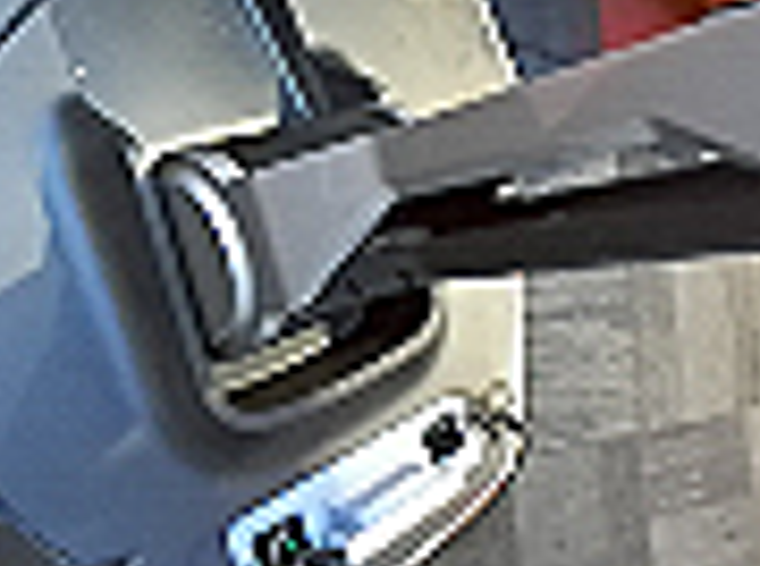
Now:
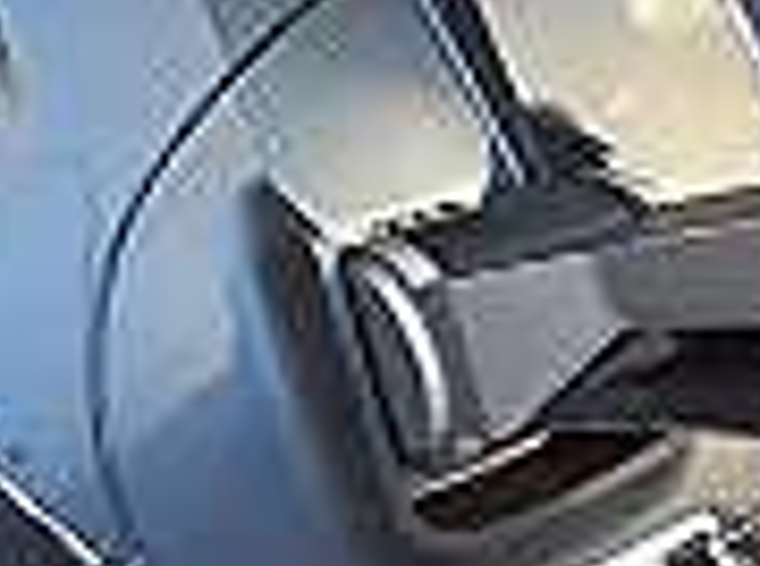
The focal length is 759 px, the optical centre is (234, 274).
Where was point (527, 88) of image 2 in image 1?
[313, 35]
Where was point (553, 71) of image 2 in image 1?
[333, 20]
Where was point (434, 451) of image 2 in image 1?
[240, 334]
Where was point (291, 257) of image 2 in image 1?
[106, 166]
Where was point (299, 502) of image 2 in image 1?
[115, 394]
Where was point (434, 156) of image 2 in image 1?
[232, 90]
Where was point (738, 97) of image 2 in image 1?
[477, 57]
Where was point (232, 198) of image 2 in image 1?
[46, 110]
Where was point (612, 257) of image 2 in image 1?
[385, 138]
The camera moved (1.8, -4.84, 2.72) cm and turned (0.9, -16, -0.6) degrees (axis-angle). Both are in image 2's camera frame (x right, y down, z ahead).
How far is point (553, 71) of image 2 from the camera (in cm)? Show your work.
Same point in image 1: (333, 20)
Lens distortion: small
With the camera's turn undone = (333, 20) rotated by (-0.9, 16, 0.6) degrees = (565, 16)
Parallax in y = 16 - 71 = -55 px
Pixels from centre = 16 - 274 = -258 px
Depth = (focal length · move down - pixels from centre · move ahead) / parallax = (759 · (-4.84) - (-258) · 2.72) / (-55) = (-3673.56 - (-701.76)) / (-55) = -2971.8 / (-55) = 54.0 cm
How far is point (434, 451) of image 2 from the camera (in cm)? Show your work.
Same point in image 1: (240, 334)
Lens distortion: small
With the camera's turn undone = (240, 334) rotated by (-0.9, 16, 0.6) degrees = (458, 350)
Parallax in y = 350 - 451 = -101 px
Pixels from centre = 350 - 274 = 76 px
Depth = (focal length · move down - pixels from centre · move ahead) / parallax = (759 · (-4.84) - 76 · 2.72) / (-101) = (-3673.56 - 206.72) / (-101) = -3880.28 / (-101) = 38.4 cm
